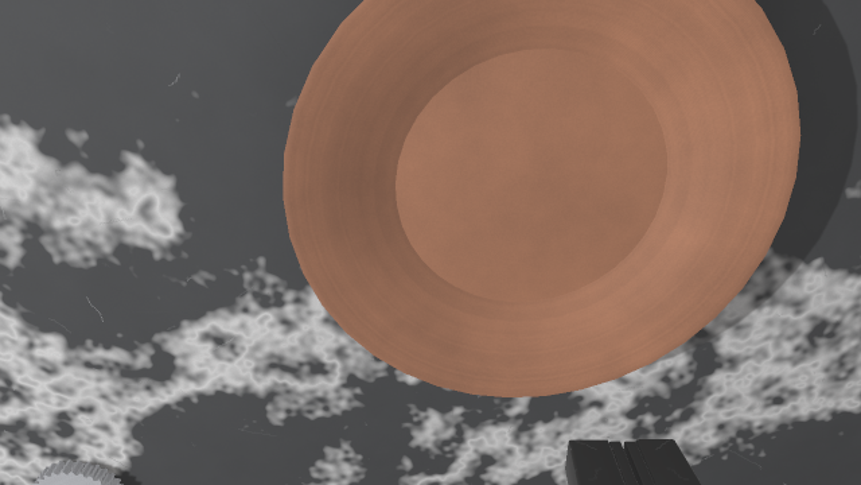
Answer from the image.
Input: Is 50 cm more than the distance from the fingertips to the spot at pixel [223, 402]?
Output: Yes
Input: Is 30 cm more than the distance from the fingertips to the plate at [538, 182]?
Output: Yes
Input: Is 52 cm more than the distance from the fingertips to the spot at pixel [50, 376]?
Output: Yes
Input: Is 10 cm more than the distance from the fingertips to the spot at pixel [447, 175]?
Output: No
